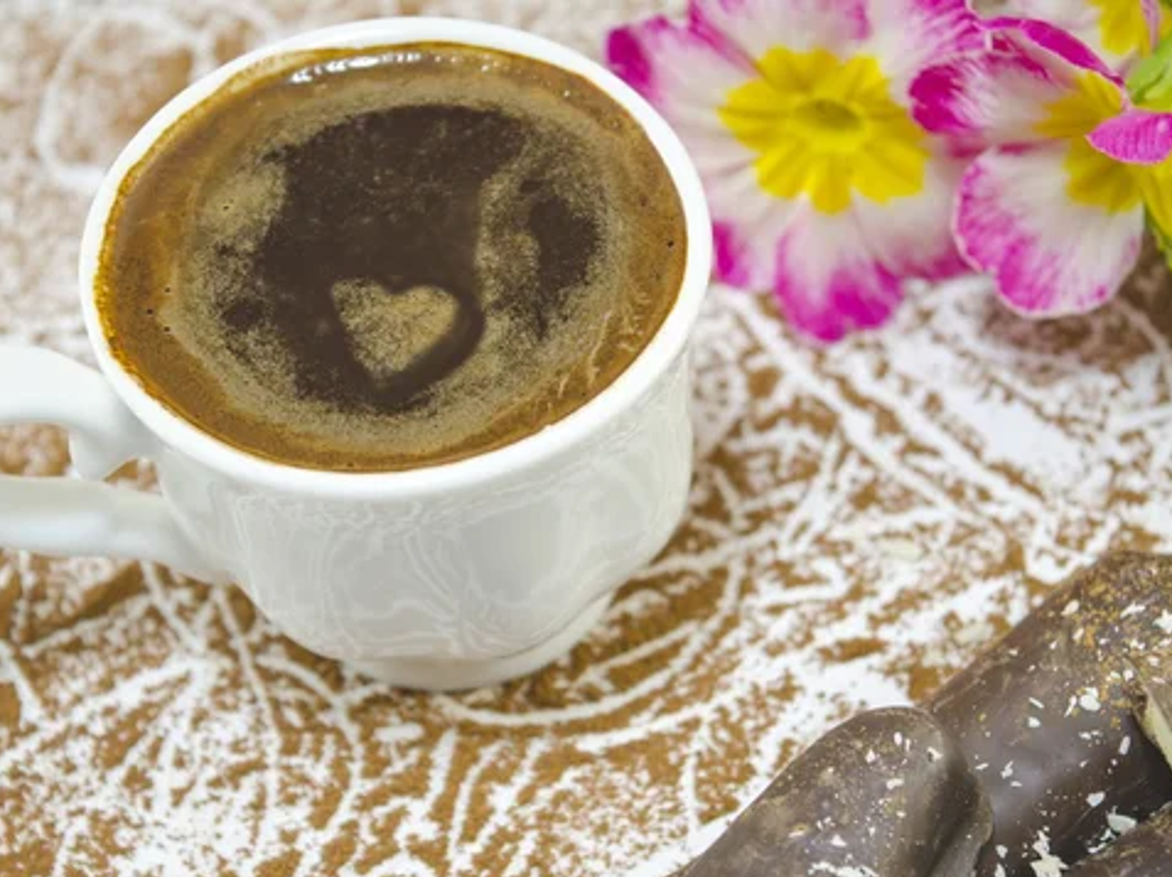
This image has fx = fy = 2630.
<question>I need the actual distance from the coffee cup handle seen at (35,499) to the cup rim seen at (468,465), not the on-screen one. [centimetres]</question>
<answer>5.3</answer>
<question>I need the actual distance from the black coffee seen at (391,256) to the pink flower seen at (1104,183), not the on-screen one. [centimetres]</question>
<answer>8.7</answer>
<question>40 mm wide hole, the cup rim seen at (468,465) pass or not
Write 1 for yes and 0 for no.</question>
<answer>0</answer>
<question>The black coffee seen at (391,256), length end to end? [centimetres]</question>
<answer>6.1</answer>
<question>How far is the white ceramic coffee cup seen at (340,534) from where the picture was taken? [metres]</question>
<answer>0.256</answer>
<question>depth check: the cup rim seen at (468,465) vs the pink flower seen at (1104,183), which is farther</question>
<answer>pink flower</answer>
